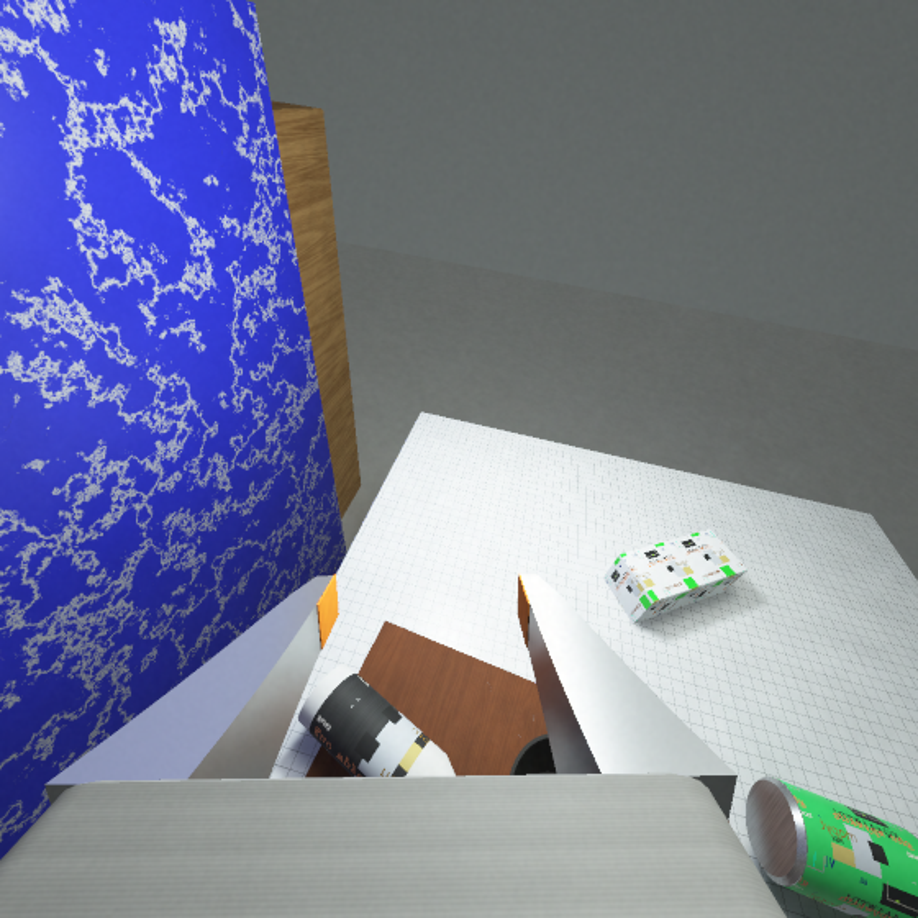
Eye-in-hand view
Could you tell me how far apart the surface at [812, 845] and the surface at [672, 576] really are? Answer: ~242 mm
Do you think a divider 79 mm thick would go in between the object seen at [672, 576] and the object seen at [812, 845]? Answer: yes
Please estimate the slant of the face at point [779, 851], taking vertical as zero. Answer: ~0 degrees
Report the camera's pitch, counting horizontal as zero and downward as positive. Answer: ~43 degrees
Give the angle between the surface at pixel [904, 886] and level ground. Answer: ~22 degrees
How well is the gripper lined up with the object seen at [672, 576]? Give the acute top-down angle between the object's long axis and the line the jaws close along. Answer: ~19 degrees
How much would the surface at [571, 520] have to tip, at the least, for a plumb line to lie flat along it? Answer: ~90 degrees
